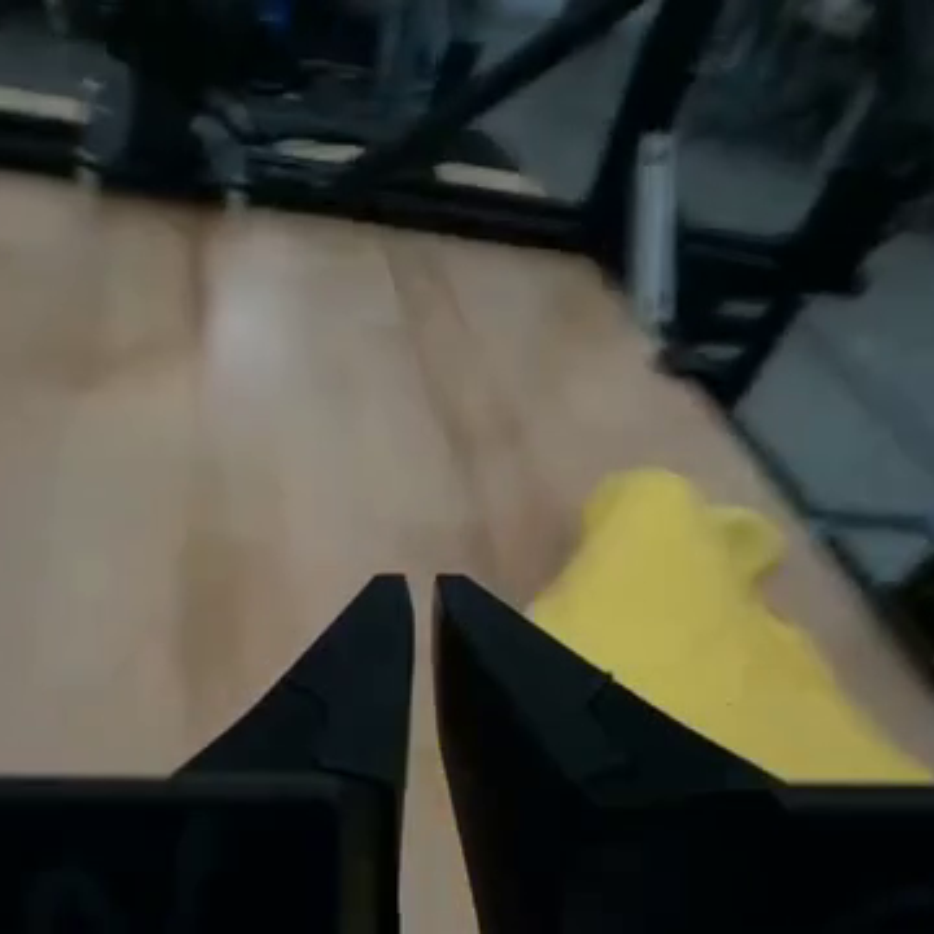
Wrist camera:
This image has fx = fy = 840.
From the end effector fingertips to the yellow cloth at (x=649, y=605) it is 251 mm.
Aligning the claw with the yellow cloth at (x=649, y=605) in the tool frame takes 105 mm right and 108 mm down.
